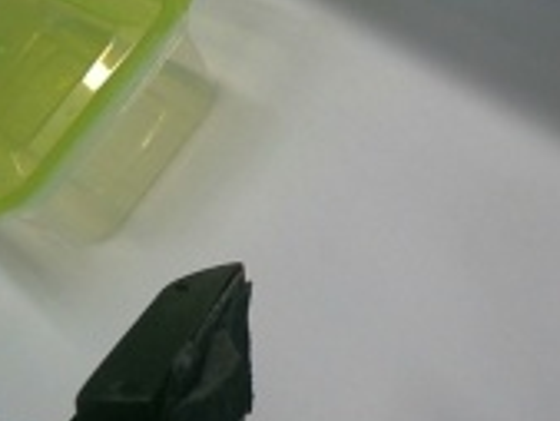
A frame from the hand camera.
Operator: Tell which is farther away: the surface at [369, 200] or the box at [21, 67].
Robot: The box at [21, 67]
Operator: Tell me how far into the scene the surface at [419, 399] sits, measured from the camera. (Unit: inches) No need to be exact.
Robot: 8 inches
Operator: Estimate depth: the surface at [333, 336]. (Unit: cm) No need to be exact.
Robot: 23 centimetres
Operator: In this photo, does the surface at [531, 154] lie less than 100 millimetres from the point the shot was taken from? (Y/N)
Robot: N
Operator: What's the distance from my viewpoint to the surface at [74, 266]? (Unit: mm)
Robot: 296 millimetres
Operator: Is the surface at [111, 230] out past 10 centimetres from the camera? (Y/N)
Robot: Y
